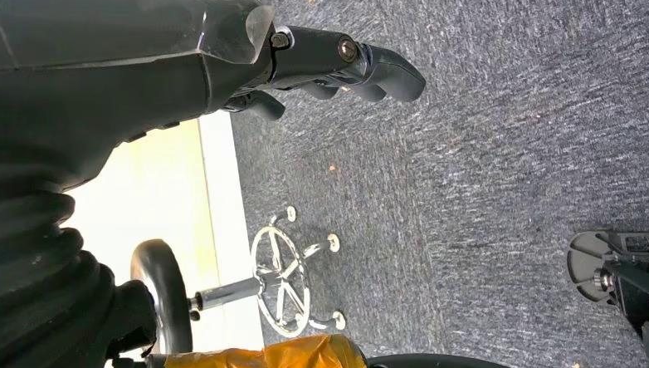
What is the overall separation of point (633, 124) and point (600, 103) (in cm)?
4.7

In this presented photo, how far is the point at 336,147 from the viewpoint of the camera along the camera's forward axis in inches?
34.85

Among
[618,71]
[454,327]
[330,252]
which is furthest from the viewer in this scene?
[330,252]

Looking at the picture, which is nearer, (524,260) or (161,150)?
(524,260)

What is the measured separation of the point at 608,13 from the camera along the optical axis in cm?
46.8

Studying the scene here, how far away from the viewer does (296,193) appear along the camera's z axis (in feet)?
3.327

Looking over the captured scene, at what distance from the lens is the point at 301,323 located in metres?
1.027

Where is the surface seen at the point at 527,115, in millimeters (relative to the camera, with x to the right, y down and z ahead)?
(315, -106, 553)

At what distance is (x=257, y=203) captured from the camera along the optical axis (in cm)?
117.4

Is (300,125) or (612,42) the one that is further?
(300,125)

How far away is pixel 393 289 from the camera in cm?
77.9

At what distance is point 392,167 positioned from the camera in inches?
29.99

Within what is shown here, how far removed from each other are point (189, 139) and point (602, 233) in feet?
4.096

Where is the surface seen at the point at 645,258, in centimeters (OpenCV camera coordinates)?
(38.5, 9.0, 42.5)

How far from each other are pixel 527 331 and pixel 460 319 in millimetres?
119

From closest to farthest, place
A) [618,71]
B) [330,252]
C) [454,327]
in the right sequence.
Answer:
1. [618,71]
2. [454,327]
3. [330,252]

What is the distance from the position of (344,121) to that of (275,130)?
0.953ft

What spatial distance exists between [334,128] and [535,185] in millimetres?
474

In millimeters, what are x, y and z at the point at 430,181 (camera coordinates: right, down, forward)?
(206, -5, 697)

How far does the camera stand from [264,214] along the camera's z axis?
1.149 m

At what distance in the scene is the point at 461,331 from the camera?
0.664 m

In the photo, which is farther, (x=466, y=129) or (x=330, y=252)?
(x=330, y=252)

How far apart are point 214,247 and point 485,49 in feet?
3.562
